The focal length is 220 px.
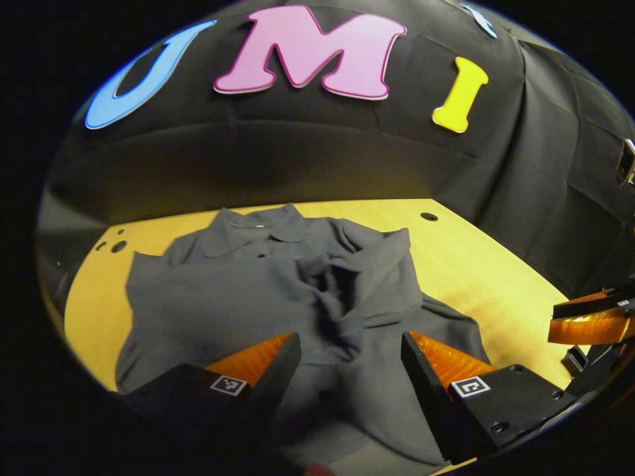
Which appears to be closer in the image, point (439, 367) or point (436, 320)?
point (439, 367)

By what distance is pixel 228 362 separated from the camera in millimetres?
90

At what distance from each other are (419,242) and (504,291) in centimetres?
23.4

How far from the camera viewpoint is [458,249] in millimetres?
416

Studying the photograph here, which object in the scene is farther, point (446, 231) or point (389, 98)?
point (446, 231)

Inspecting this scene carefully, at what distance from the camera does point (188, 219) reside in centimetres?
47.7

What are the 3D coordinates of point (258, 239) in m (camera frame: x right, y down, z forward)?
(-0.124, 0.003, 0.433)

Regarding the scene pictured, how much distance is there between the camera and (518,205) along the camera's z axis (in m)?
0.457

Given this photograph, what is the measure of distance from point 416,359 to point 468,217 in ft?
2.643

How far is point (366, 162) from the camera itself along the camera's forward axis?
0.499 metres

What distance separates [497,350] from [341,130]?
1.869 feet

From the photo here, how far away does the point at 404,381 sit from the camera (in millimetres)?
164

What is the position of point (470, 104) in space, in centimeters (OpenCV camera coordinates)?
(41.8, -46.0, 37.4)

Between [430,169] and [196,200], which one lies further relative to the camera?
[430,169]

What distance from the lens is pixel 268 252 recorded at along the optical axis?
1.310ft

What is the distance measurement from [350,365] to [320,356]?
1.39 inches

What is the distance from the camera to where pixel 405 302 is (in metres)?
0.264

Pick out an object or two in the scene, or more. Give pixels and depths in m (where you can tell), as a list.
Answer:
- wooden table (505,271): 0.349 m
- grey collared shirt (208,304)
